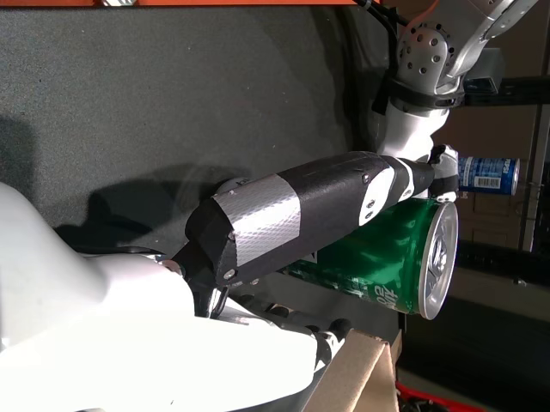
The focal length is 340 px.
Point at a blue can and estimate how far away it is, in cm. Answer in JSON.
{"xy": [485, 174], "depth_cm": 46.5}
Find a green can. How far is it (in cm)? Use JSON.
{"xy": [387, 262], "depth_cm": 15.0}
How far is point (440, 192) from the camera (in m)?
0.39
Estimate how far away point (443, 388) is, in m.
2.74
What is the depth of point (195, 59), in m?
0.19
